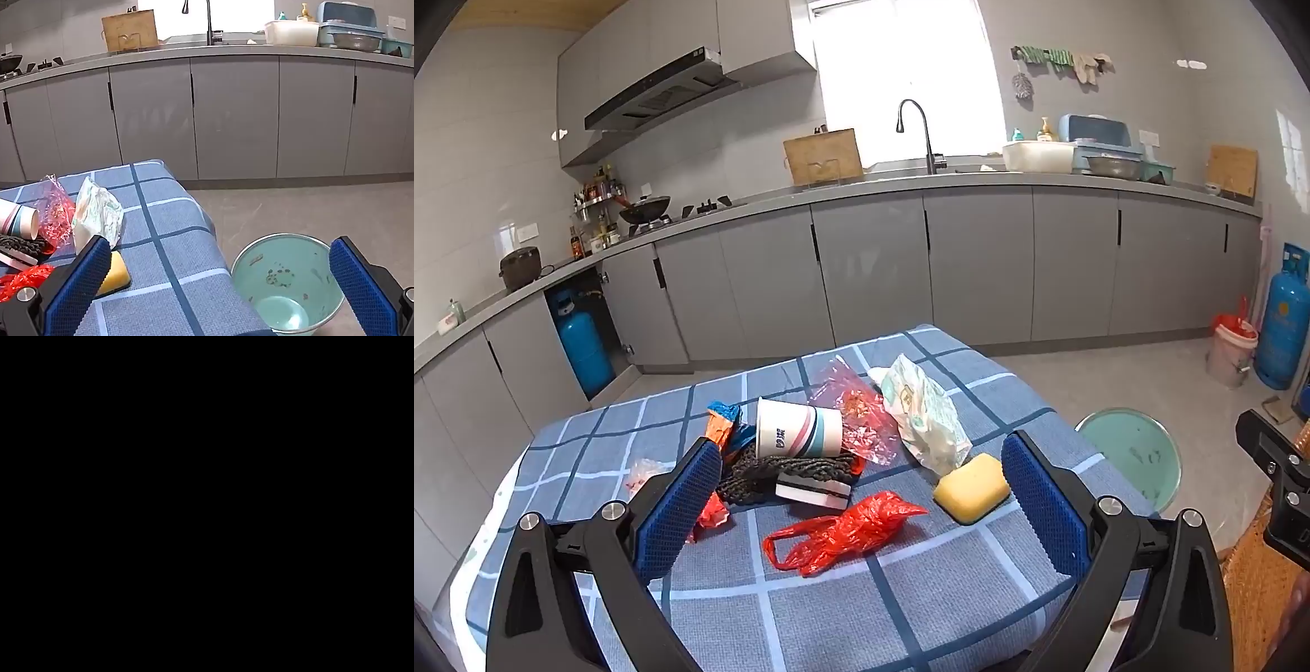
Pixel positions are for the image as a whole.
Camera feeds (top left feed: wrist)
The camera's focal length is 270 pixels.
**camera to the grey kitchen counter located at (263, 51) distance pls**
I'd say 4 ft.

**Distance between the grey kitchen counter located at (263, 51) and the green bin located at (287, 282) please**
About 3 ft apart.

**Distance from camera to the spot at (44, 74): does it exceed 6.3 ft? (Y/N)**
N

